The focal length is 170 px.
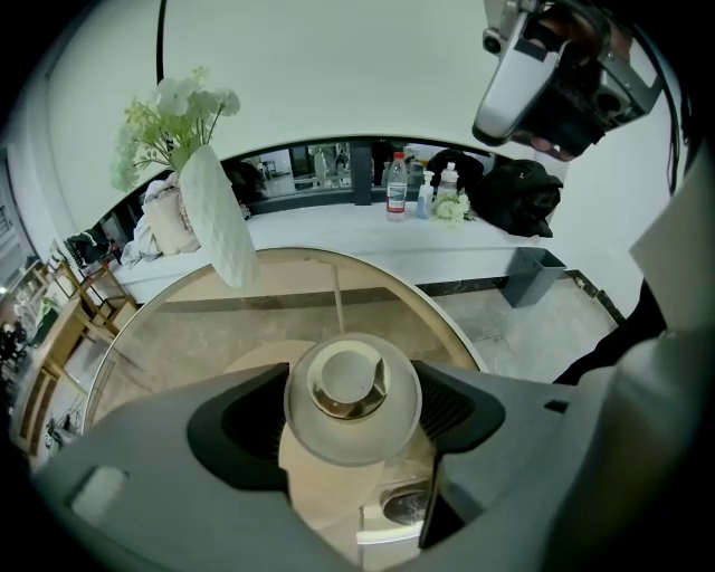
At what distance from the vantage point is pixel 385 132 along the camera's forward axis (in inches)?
19.55

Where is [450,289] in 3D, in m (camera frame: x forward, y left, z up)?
(0.798, -0.474, -0.033)

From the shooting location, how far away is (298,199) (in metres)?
0.732

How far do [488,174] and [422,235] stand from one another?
1.608ft

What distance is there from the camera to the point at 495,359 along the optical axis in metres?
0.554

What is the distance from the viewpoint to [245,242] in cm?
22.2

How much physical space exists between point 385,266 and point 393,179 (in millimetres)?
317

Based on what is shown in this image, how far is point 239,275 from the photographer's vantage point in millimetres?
229

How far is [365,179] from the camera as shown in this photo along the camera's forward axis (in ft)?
2.128

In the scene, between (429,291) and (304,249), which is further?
(429,291)

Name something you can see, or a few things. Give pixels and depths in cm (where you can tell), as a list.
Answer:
- round glass table [134,335]
- white ledge [335,229]: 55.8 cm
- small container [352,393]: 6.0 cm

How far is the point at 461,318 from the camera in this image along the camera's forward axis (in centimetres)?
71.5

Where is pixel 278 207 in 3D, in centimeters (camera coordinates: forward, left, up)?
(73.5, 38.3, 37.0)

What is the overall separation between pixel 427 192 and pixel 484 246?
345mm

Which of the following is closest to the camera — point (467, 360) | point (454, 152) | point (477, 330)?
point (467, 360)

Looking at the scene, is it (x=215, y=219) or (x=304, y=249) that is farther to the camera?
(x=304, y=249)

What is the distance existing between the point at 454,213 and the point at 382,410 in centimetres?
69.6

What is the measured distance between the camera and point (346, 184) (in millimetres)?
806
